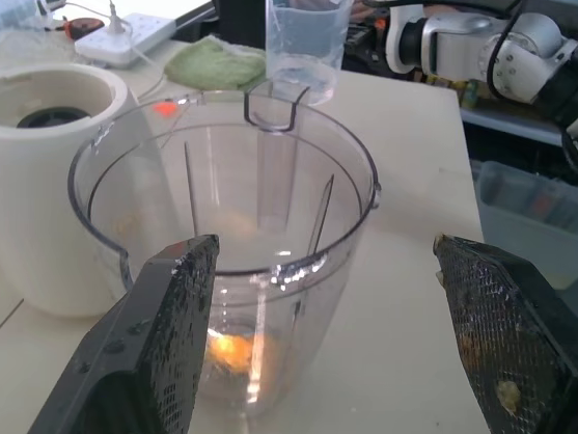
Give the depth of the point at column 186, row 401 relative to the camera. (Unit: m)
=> Depth: 0.075 meters.
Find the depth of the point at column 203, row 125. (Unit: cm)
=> Depth: 23.1 centimeters.
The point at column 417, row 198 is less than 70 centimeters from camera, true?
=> yes
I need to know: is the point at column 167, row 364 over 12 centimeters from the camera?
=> no
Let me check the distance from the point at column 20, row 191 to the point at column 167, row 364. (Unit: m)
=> It's about 0.227 meters.
